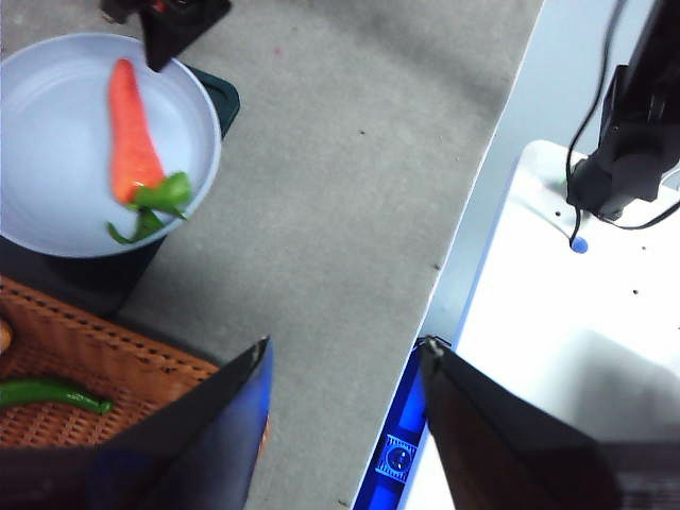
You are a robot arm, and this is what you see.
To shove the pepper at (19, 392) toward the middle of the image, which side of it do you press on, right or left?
left
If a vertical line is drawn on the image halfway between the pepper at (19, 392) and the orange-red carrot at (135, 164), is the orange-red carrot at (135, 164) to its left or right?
right
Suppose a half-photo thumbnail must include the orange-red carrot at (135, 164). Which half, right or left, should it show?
left
